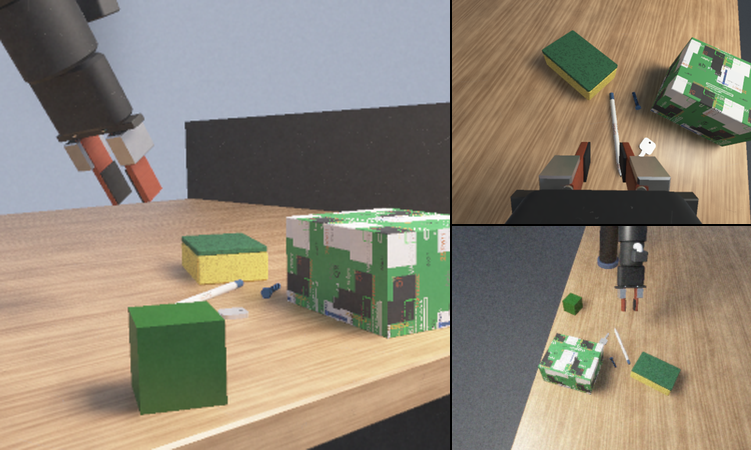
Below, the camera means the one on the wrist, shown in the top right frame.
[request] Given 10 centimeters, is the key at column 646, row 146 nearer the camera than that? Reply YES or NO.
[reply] NO
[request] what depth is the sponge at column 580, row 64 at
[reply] 25.3 centimeters
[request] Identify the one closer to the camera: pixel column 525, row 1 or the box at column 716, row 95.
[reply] the box at column 716, row 95
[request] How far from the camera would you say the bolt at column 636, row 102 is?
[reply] 26.6 centimeters
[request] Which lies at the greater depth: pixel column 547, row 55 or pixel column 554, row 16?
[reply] pixel column 554, row 16
